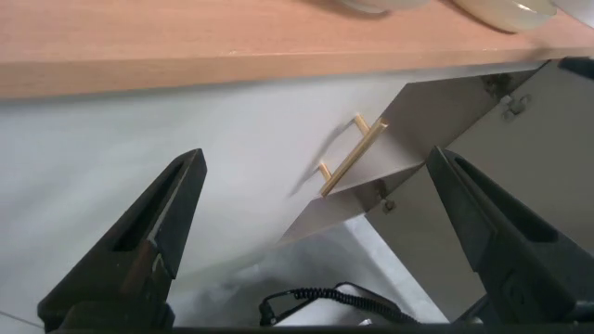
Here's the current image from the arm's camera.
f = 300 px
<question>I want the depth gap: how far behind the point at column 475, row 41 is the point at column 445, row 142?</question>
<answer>16.3 in</answer>
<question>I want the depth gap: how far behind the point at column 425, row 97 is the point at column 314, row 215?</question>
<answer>7.0 in</answer>
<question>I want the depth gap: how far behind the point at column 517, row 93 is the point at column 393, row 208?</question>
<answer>12.1 in</answer>
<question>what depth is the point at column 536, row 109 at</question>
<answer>20.5 in</answer>
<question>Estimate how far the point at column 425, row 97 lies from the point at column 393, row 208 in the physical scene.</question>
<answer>12.3 in</answer>
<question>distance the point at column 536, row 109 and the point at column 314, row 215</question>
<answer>21.9 in</answer>
